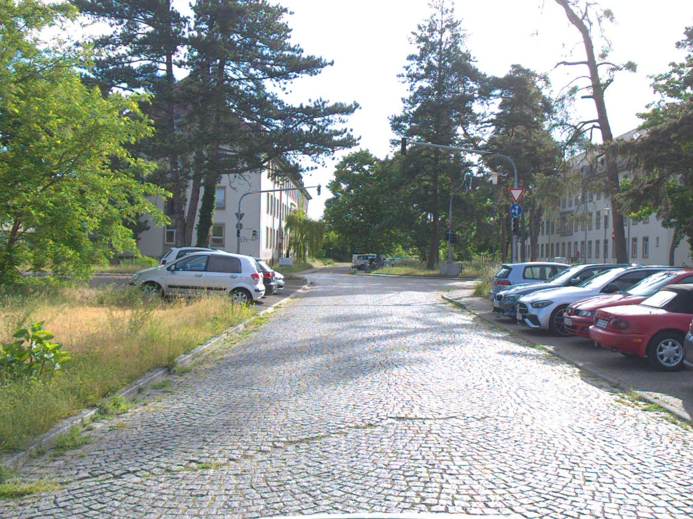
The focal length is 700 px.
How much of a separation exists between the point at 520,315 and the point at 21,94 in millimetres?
12302

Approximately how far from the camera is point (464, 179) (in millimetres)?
51123

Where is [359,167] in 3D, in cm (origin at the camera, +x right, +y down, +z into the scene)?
(146, -974, 7718)

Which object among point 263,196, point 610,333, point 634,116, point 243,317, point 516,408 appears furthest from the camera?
point 263,196

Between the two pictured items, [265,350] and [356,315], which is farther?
[356,315]

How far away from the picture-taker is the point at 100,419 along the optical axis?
6725 millimetres

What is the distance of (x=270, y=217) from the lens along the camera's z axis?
75.7 meters

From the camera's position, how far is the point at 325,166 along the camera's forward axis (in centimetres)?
3943

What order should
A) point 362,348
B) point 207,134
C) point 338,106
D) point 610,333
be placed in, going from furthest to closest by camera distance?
point 338,106 → point 207,134 → point 362,348 → point 610,333

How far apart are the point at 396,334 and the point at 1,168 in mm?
11134

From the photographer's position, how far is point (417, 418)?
6757 millimetres

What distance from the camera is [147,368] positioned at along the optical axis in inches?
355

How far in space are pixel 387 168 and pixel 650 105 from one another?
2614cm

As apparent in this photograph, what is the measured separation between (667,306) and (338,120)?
108 feet

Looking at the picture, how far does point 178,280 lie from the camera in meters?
19.5

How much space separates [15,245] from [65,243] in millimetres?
1670

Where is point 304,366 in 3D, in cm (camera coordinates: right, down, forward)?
(-60, 146, 997)

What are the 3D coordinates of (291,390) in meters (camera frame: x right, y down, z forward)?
(-0.64, 1.46, 8.19)

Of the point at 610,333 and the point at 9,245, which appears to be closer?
the point at 610,333

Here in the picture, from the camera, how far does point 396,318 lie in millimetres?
18076

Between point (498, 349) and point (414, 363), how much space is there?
104 inches

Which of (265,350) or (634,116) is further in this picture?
(634,116)

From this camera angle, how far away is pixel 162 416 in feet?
22.7
